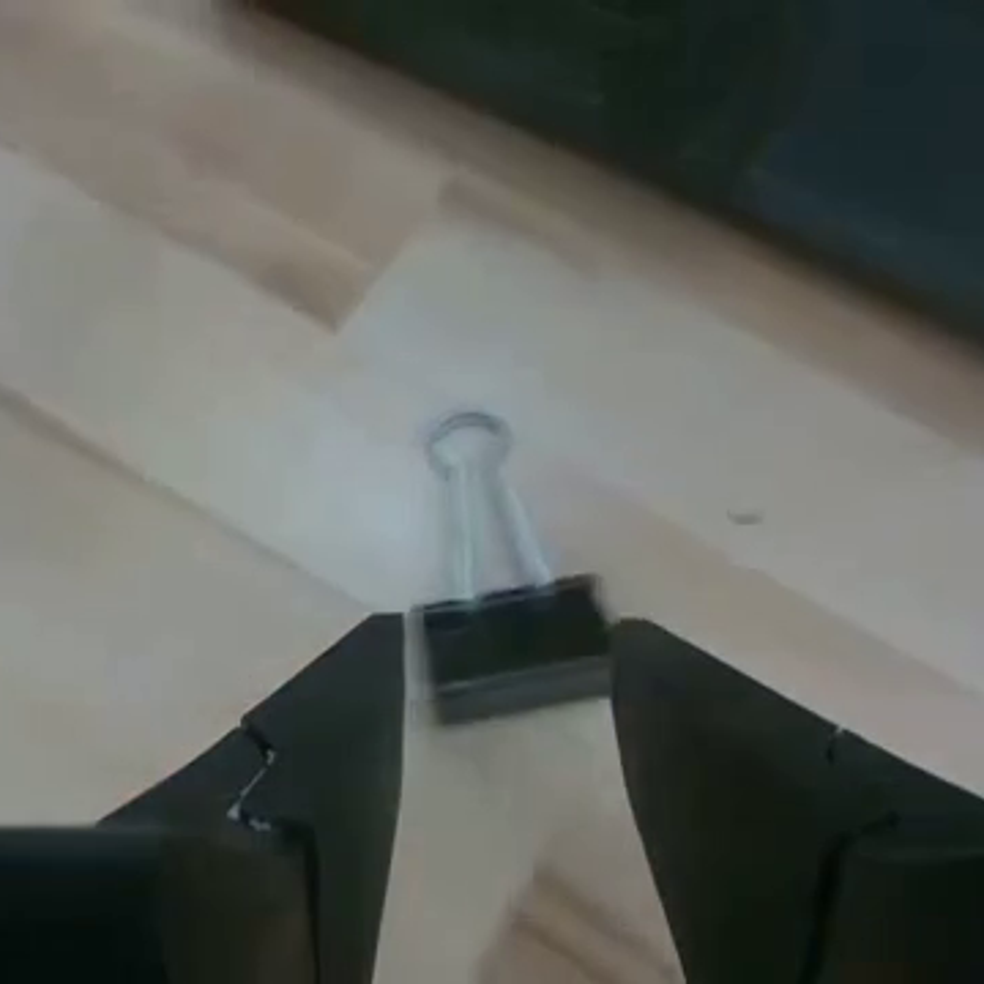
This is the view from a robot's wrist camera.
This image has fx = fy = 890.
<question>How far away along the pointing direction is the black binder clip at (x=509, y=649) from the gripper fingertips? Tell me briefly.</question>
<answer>Still 36 mm.</answer>
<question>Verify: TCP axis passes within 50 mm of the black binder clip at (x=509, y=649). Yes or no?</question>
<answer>yes</answer>
